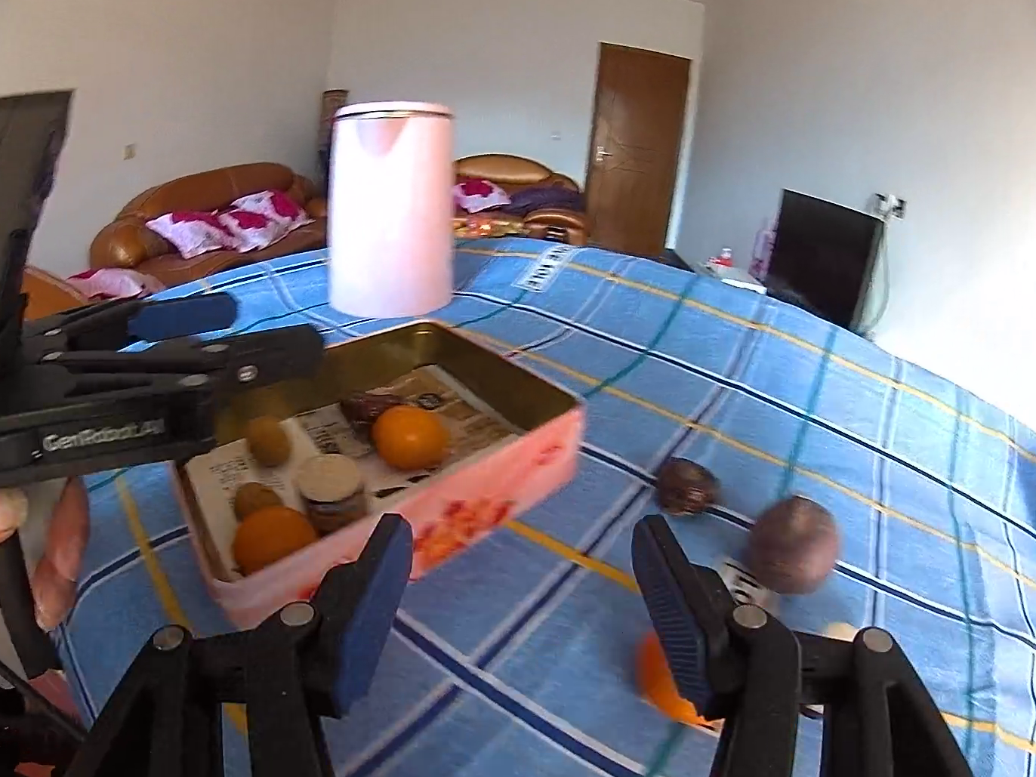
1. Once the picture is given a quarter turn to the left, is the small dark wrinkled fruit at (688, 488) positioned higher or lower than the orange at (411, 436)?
higher
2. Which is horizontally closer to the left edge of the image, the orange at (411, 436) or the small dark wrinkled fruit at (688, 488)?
the orange
